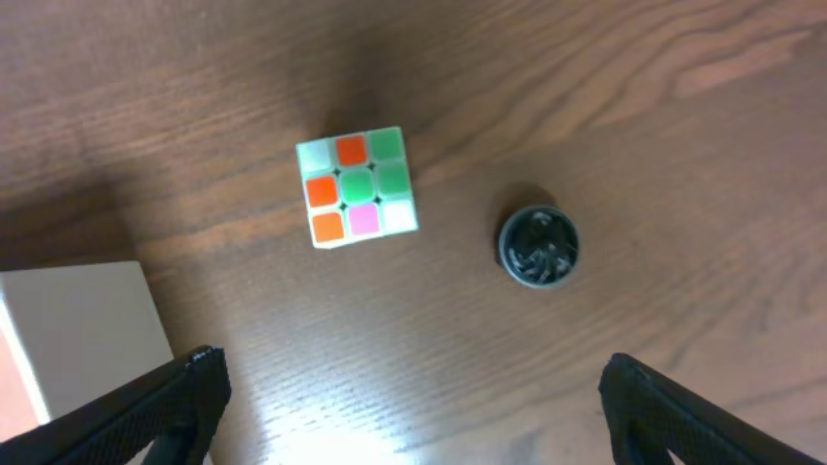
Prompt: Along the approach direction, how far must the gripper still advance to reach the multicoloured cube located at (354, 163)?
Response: Approximately 14 centimeters.

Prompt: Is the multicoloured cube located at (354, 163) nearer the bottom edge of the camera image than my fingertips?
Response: No.

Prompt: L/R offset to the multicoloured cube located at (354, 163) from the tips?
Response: Left 3 centimeters.

